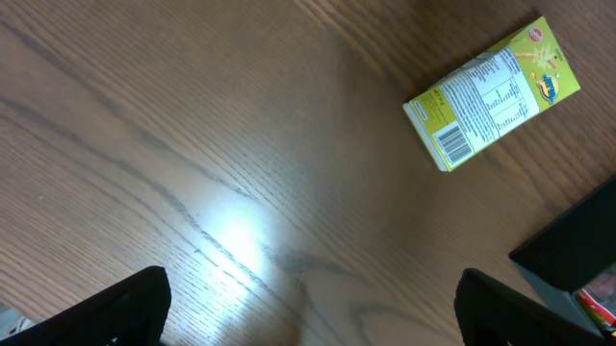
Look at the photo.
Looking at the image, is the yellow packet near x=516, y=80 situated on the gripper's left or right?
Right

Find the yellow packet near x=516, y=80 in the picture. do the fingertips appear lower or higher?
Lower

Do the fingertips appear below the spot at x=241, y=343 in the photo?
No

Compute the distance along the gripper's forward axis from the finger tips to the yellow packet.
~22.5 centimeters

